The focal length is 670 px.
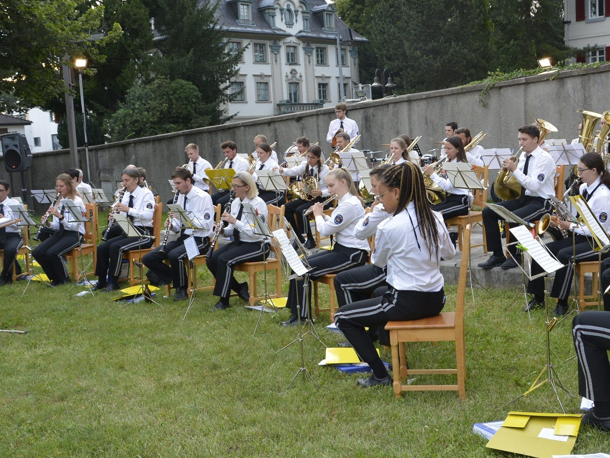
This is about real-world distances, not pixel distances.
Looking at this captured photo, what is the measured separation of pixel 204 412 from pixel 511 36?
90.4 feet

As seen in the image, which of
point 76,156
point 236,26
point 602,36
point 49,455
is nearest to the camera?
point 49,455

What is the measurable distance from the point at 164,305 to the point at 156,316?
0.58 m

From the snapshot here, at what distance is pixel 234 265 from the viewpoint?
7829 mm

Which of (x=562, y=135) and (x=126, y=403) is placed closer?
(x=126, y=403)

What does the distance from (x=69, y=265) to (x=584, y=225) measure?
8.31 meters

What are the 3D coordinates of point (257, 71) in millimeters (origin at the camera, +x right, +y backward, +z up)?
(-3074, -43489, 10235)

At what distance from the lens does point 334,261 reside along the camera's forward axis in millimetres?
6728

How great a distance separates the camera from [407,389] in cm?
476

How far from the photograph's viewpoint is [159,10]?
99.5ft

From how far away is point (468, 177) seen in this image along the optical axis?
309 inches

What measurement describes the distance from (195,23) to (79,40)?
1244cm

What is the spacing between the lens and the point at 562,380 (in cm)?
484

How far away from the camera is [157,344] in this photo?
669 centimetres

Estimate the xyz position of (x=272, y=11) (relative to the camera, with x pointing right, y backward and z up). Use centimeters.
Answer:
(-214, -4348, 1418)

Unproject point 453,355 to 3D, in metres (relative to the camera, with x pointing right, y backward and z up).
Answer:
(1.25, -5.63, -1.06)

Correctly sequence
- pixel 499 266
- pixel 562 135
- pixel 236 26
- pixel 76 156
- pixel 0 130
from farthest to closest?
pixel 0 130 > pixel 236 26 > pixel 76 156 > pixel 562 135 > pixel 499 266

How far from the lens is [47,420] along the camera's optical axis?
486cm

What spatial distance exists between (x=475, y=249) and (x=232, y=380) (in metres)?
4.57

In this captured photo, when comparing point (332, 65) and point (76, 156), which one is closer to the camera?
point (76, 156)

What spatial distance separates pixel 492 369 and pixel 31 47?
15290mm

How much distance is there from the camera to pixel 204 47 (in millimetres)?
29954
